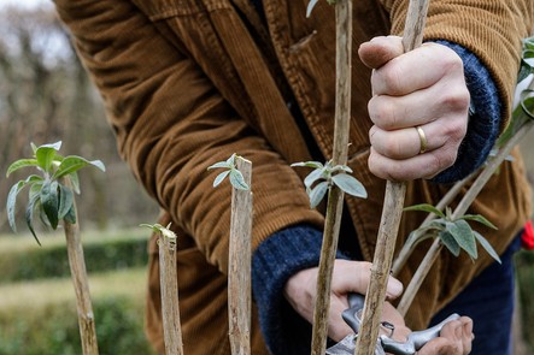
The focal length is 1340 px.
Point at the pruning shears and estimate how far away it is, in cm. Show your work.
Location: (383, 339)
Edge pixels: (327, 349), (457, 318)
Apparent span = sqrt((457 - 327)**2 + (349 - 318)**2) = 134 px
Actual span ~ 11.4 cm
Depth = focal length * actual span / apparent span = 1340 * 11.4 / 134 = 114.0 cm
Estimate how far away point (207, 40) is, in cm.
146.5
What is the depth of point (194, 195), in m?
1.436
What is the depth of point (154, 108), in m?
1.527
